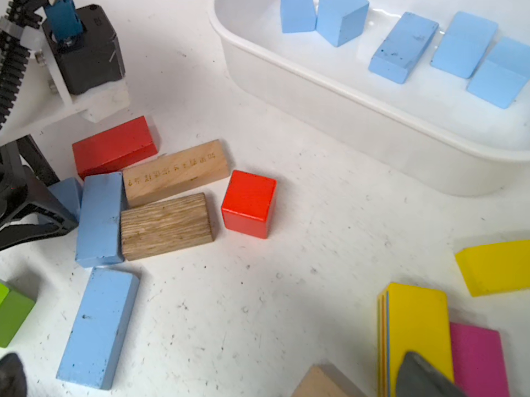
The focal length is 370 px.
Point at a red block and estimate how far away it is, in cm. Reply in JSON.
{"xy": [124, 144], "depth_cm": 28.5}
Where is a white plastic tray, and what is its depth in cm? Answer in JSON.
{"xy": [462, 144], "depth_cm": 19.3}
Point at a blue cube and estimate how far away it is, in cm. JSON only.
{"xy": [509, 66], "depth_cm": 25.6}
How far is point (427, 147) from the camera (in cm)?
21.2
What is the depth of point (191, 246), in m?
0.25
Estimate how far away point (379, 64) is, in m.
0.30
